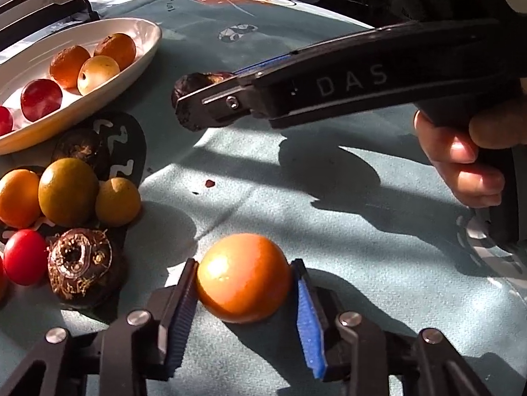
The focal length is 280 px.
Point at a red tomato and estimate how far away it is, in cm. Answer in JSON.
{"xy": [25, 253], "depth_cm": 11.2}
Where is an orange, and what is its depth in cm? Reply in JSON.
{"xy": [244, 274], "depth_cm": 10.0}
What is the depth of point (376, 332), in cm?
6.7
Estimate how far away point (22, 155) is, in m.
0.177
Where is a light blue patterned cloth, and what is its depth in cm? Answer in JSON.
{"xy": [348, 195], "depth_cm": 16.2}
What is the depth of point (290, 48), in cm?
26.2
